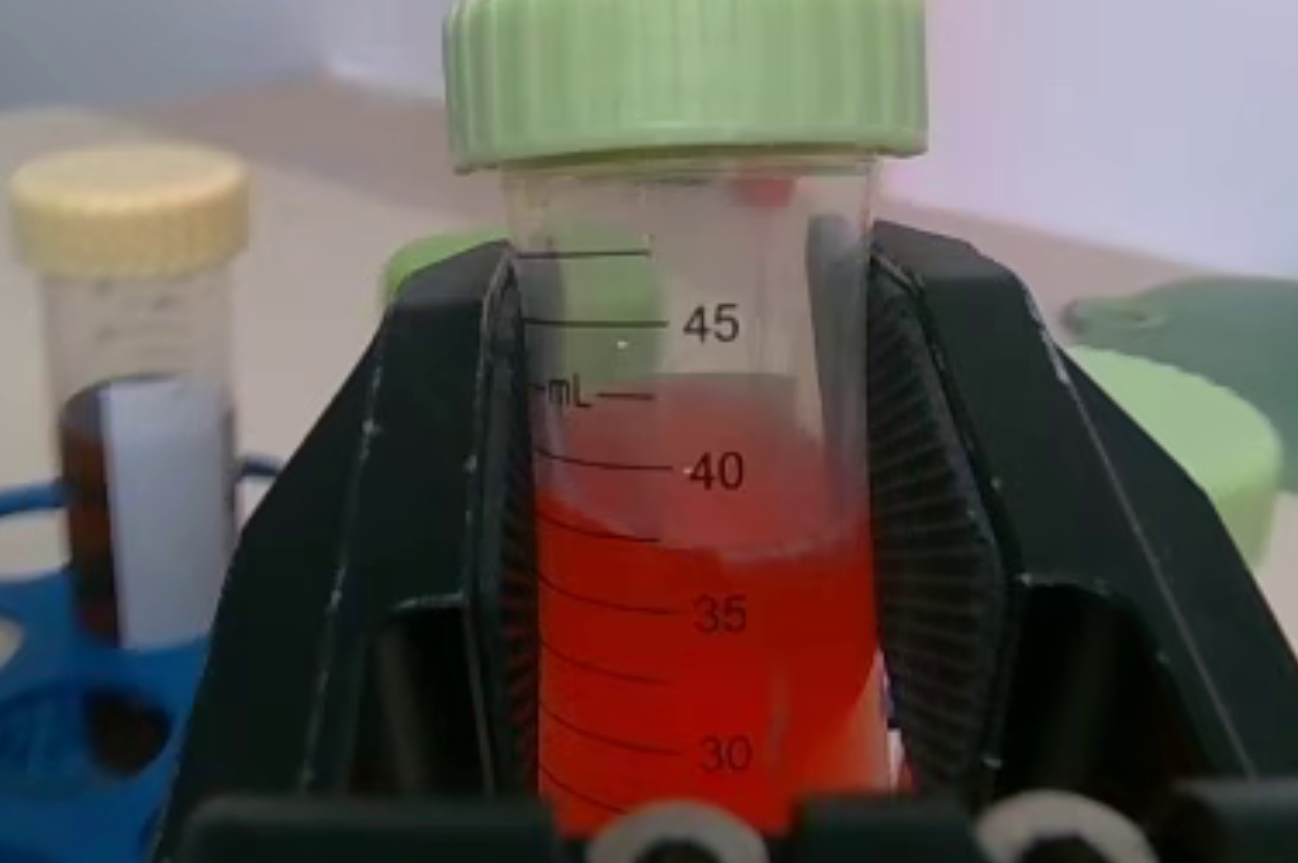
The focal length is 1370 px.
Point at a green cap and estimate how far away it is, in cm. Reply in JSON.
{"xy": [674, 53], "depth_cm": 8.0}
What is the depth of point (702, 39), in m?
0.080
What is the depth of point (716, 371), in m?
0.088
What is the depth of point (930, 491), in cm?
7.6
